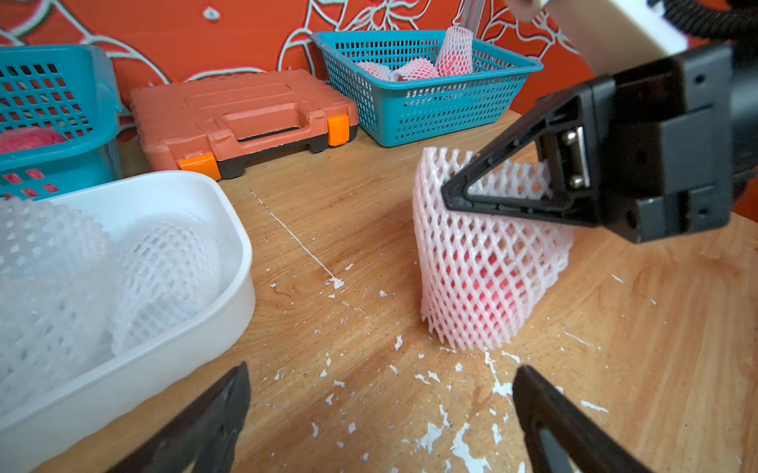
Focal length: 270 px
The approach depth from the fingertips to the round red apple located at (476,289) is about 8.0 centimeters.
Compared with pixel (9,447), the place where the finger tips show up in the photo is higher.
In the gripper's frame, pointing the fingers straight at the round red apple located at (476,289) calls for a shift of 6.2 centimeters to the right and 2.7 centimeters down.
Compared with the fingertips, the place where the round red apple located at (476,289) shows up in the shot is higher.
